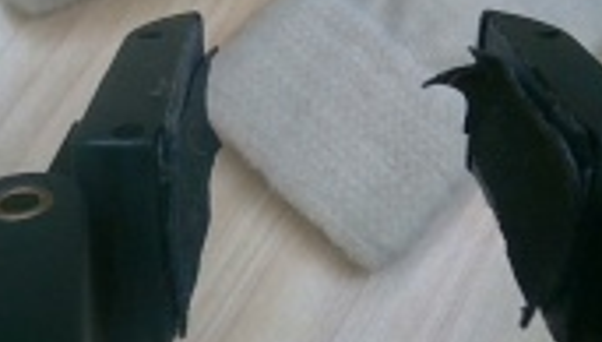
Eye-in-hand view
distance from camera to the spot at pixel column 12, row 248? Roughly 7.1 cm
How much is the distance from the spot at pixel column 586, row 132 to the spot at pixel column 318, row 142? Roughly 12.8 cm
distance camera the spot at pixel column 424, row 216 Roughly 21.2 cm
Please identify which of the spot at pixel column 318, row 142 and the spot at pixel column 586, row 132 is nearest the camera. The spot at pixel column 586, row 132
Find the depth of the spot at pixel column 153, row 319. Roughly 8.5 cm
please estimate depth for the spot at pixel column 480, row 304 Roughly 22.6 cm
